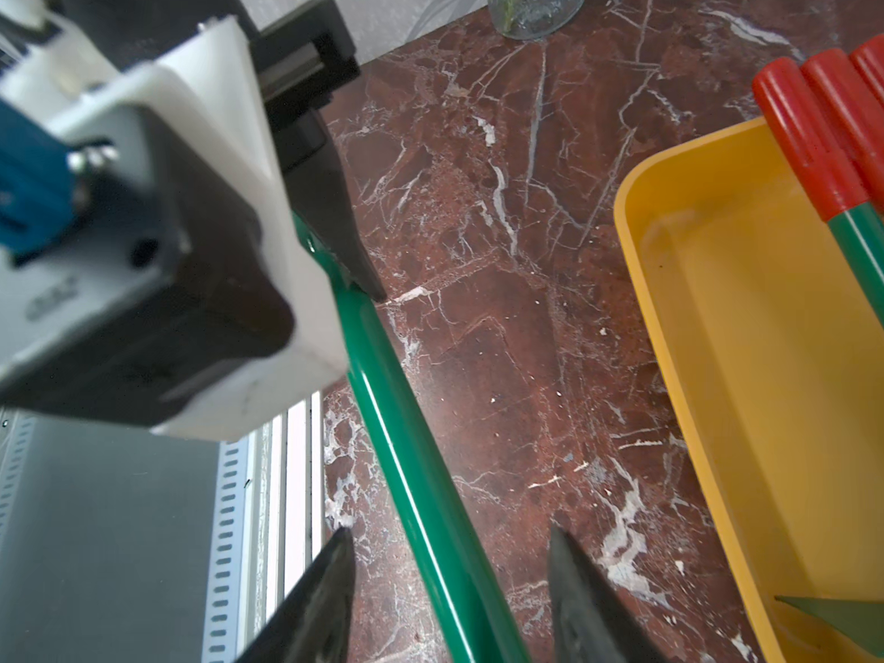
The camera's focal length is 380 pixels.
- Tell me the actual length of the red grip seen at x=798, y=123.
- It's 107 millimetres long.
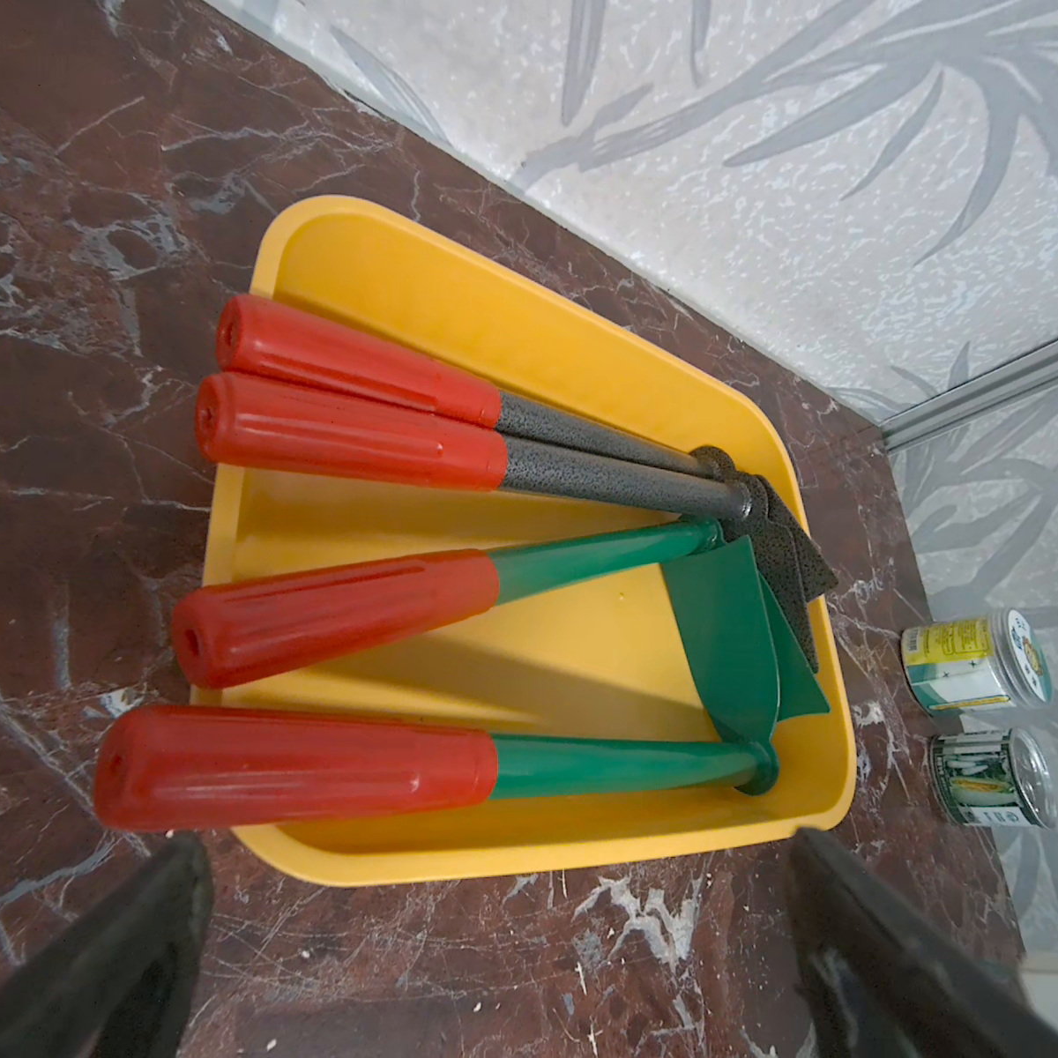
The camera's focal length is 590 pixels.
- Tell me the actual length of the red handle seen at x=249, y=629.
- It's 109 millimetres long.
